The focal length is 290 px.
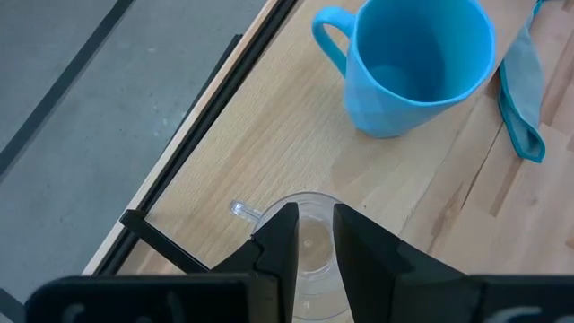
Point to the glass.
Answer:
(309, 256)

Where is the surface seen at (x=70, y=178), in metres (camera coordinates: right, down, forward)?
(-0.892, 0.057, 1.171)

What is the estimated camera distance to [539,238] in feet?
1.25

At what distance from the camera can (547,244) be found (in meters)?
0.38

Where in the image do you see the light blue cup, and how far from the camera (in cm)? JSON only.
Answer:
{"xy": [417, 63], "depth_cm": 23.9}

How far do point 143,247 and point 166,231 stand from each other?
0.517ft

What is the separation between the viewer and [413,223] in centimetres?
39.4

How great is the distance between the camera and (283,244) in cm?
7.2

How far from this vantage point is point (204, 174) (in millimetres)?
264

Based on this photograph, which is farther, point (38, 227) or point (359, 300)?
point (38, 227)

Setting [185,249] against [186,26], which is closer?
[185,249]

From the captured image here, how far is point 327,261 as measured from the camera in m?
0.24

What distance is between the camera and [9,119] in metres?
1.24

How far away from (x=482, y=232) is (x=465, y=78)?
0.939 ft

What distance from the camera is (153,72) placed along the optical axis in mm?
1254

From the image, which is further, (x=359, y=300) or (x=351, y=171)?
(x=351, y=171)

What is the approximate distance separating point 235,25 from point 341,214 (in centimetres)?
137.1

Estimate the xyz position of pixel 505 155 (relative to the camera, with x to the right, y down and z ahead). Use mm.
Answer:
(305, -12, 406)

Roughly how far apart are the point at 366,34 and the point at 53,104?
4.939 feet
